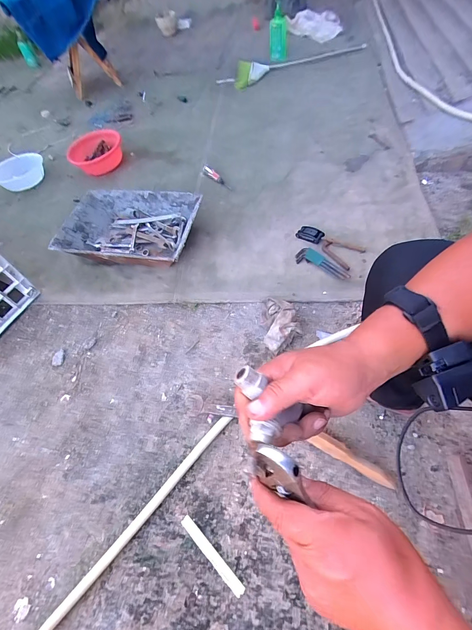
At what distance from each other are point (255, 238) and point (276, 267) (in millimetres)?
134

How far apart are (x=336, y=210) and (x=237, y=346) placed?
23.27 inches

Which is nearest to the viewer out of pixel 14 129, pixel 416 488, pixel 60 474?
pixel 416 488

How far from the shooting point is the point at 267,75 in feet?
4.598

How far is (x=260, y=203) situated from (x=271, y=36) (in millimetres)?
1045

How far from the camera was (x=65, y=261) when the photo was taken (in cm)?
105.2

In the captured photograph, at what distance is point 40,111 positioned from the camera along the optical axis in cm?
158.0

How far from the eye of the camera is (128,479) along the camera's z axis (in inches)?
27.71

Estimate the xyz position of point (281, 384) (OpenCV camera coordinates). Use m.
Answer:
(0.037, 0.057, 0.247)

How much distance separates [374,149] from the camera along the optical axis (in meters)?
1.143

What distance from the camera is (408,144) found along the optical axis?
1144 millimetres

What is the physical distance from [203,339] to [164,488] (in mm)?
381

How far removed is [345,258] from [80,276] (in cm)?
87.3

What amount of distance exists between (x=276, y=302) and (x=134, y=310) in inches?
17.49

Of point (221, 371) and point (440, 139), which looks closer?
point (221, 371)

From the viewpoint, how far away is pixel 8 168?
126.9 centimetres

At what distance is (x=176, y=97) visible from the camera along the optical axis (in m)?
1.445

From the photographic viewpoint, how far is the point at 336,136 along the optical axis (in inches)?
47.27

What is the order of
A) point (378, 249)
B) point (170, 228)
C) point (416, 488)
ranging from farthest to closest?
1. point (170, 228)
2. point (378, 249)
3. point (416, 488)

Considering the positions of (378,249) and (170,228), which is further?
(170,228)

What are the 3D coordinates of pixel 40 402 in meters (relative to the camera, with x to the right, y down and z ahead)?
(-0.535, 0.239, 0.816)

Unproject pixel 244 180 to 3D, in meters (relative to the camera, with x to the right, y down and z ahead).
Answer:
(0.032, -0.509, 1.134)

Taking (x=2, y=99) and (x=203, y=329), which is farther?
(x=2, y=99)
